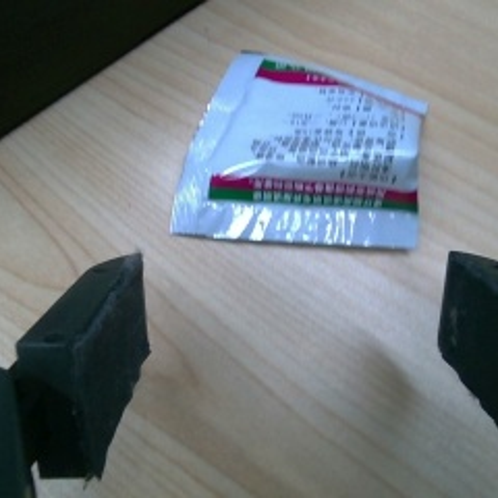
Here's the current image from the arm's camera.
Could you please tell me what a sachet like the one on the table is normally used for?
It is normally used to hold a small, sealed portion of a product.
Hey, how wide's the small silver sachet located at (306, 156)?
Just about 0.066 m.
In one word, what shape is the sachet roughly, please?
Rectangular
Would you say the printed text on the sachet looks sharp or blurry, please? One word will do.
Blurry
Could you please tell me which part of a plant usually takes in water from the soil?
The roots
